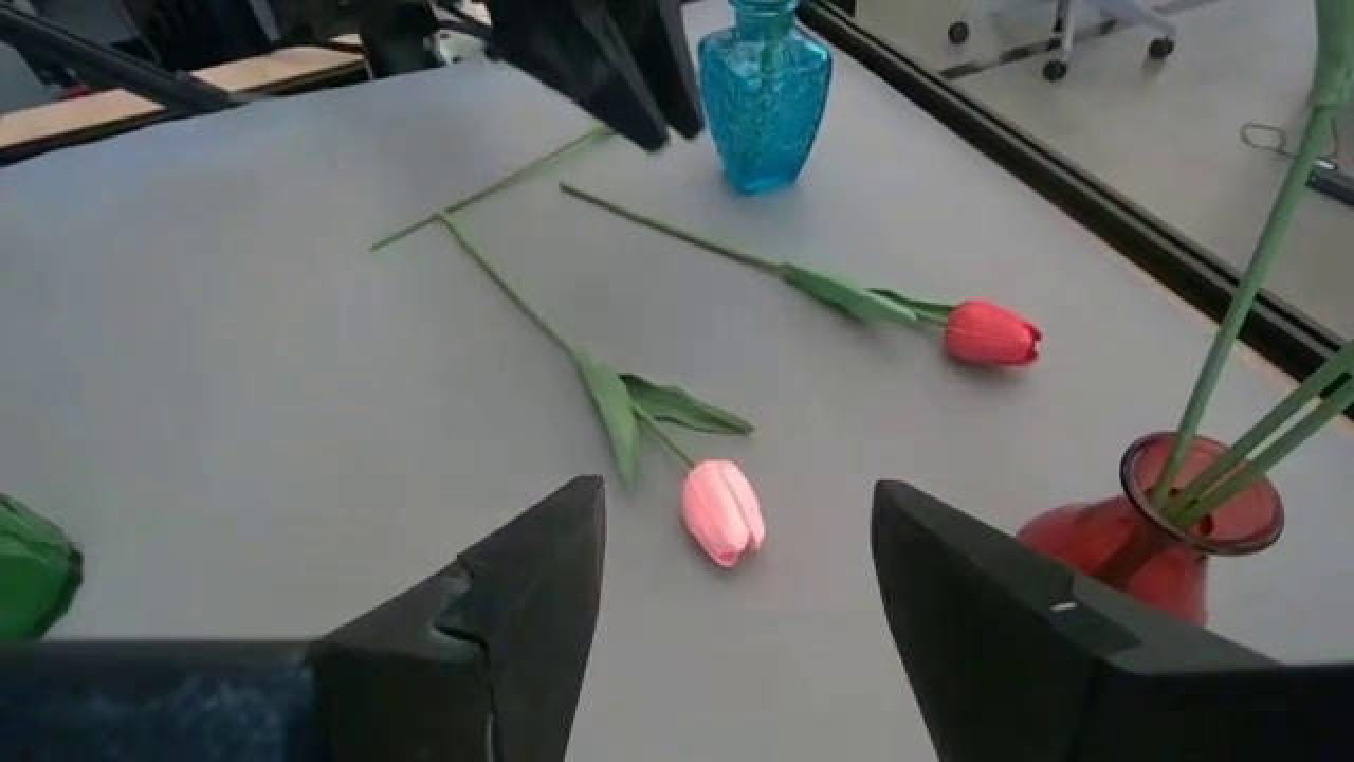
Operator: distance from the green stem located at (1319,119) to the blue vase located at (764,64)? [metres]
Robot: 0.283 m.
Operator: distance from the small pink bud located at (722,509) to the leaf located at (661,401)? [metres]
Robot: 0.082 m.
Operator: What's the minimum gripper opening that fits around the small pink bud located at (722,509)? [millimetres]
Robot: 32 mm.
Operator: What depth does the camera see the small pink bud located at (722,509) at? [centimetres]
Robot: 29.5 cm.
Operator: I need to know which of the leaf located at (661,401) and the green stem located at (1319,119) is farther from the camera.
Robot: The leaf.
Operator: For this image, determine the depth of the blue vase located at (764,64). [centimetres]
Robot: 40.6 cm.
